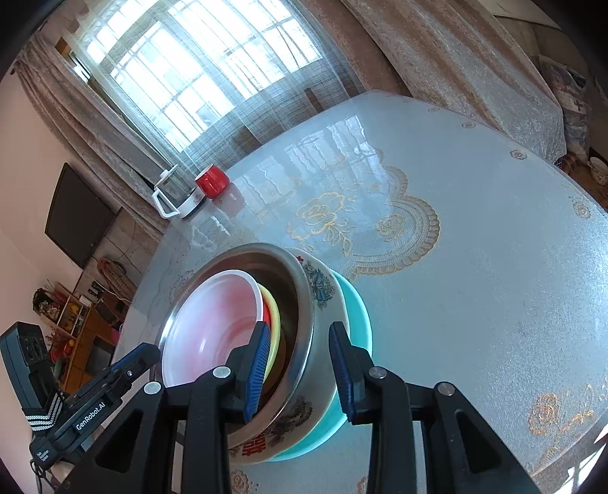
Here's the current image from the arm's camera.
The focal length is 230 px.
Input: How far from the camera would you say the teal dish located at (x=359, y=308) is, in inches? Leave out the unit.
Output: 6.9
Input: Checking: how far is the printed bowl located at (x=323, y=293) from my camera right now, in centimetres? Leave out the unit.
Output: 16.6
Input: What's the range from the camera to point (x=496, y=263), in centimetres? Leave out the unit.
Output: 14.3
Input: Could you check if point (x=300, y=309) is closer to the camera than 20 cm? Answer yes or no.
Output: Yes
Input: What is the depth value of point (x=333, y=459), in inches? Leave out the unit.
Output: 4.9
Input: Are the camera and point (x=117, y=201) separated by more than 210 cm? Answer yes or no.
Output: No
